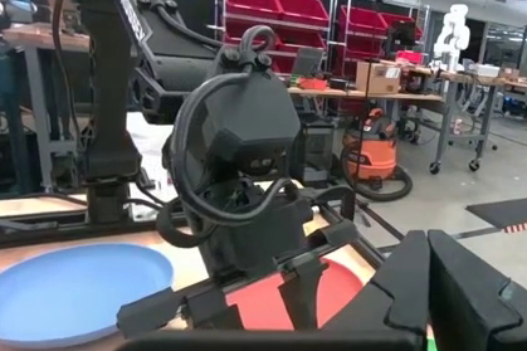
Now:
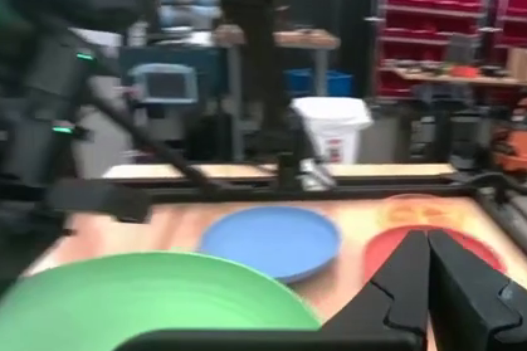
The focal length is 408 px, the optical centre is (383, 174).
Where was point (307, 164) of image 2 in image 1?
[130, 191]
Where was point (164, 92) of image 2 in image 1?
out of view
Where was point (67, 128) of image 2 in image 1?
moved
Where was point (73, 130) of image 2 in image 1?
moved
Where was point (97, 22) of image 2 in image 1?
moved
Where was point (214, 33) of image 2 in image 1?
out of view
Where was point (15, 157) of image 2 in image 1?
out of view
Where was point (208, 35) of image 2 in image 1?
out of view
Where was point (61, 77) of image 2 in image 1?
out of view
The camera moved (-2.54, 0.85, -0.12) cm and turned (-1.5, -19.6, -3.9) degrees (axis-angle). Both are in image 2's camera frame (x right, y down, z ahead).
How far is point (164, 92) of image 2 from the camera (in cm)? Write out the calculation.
Same point in image 1: out of view, so can't triangulate
Estimated depth ≈ 205.4 cm
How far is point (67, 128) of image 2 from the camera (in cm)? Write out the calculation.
Same point in image 1: it moved, so can't triangulate
Estimated depth ≈ 28.8 cm
